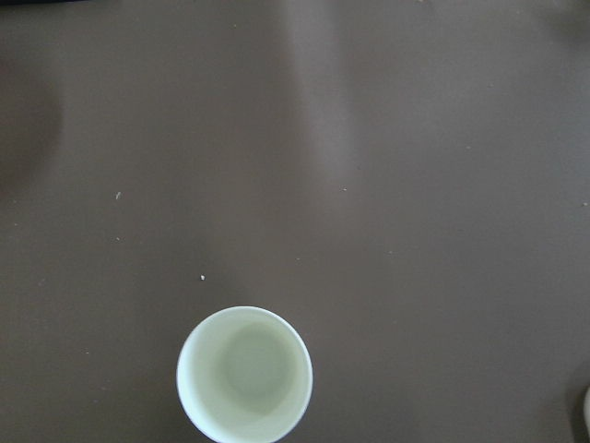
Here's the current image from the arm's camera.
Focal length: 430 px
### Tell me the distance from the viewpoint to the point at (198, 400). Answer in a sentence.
The point at (198, 400) sits 27.6 cm from the camera.

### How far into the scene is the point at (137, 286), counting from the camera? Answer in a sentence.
The camera sees the point at (137, 286) at a depth of 34.2 cm.

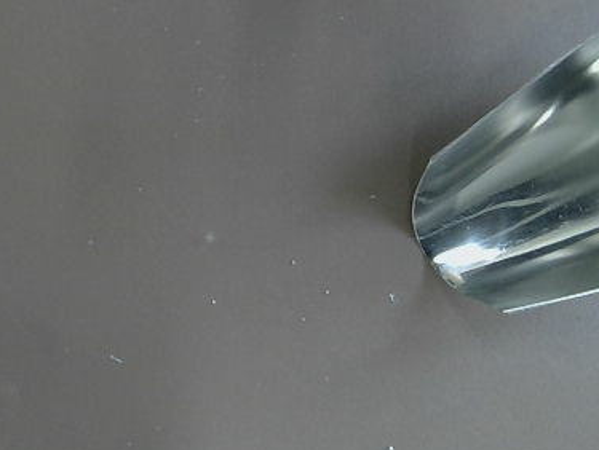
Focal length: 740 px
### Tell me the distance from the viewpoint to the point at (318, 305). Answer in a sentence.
The point at (318, 305) sits 31.3 cm from the camera.

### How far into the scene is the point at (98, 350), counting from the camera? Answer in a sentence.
The camera sees the point at (98, 350) at a depth of 30.3 cm.

